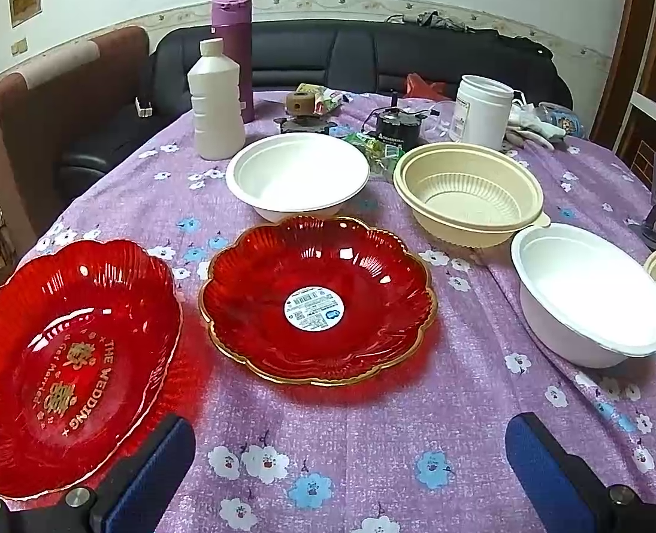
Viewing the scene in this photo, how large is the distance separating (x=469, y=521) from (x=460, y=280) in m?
0.192

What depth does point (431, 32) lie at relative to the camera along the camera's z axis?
4.234 ft

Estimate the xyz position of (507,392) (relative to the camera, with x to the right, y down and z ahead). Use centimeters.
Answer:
(12.0, 8.2, 21.6)

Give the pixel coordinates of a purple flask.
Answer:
[232,56]

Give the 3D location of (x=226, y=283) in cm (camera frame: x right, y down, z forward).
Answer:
(-7.6, 1.2, 26.9)

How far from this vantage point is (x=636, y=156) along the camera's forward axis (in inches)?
40.38

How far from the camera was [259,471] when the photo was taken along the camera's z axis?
178mm

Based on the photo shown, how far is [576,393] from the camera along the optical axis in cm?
21.5

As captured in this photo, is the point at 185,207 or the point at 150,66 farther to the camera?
the point at 150,66

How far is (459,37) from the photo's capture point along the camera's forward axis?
1.279m

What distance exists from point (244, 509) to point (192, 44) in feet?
5.645

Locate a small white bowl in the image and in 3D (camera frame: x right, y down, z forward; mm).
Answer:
(297, 174), at (-33, -97, 382)

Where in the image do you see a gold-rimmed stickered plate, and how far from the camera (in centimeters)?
(315, 298), 27.9 centimeters

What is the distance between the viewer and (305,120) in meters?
0.422

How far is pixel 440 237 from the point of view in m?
0.326

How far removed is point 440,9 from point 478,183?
1.471 m

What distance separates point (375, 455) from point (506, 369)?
4.44 inches

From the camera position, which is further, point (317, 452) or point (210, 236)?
point (210, 236)

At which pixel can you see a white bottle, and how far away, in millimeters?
(214, 100), 414 millimeters

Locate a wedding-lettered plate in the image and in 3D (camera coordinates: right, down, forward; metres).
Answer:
[60, 358], at (-0.206, 0.062, 0.222)

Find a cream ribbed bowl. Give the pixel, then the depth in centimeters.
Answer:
(469, 201), 37.6 centimeters

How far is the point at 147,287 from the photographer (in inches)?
9.42

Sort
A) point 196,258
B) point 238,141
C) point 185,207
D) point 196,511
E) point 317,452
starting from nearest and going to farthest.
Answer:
point 196,511, point 317,452, point 196,258, point 185,207, point 238,141
